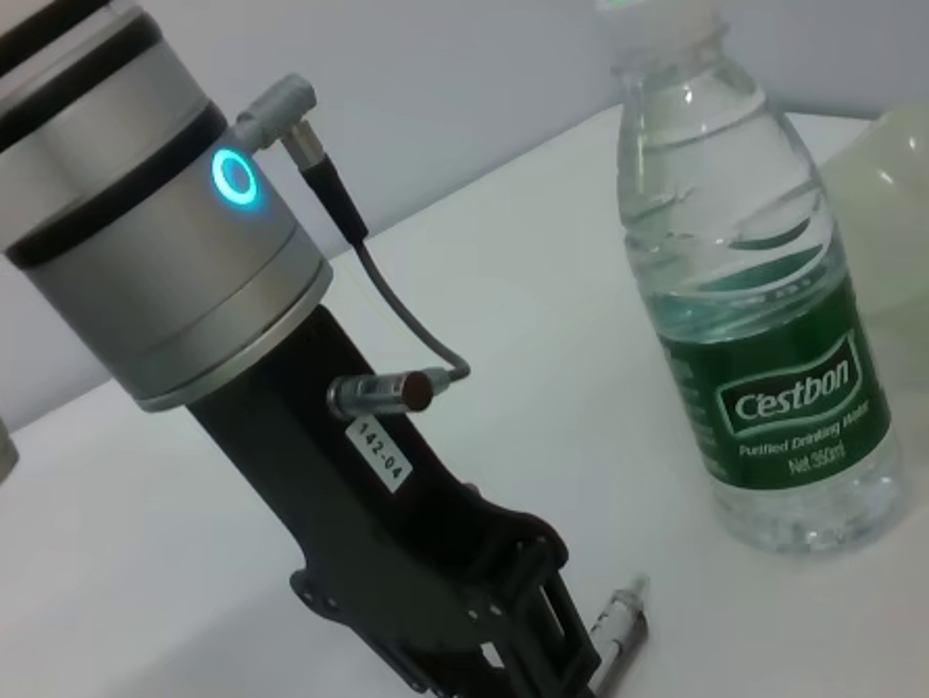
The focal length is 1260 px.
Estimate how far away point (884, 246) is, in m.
0.498
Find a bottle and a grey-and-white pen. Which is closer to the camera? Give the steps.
Bottle: pixel (734, 251), depth ≈ 34.2 cm
Grey-and-white pen: pixel (617, 632), depth ≈ 38.2 cm
Depths: 34.2 < 38.2
Closer: bottle
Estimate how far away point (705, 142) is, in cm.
33.7
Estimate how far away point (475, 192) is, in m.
0.862
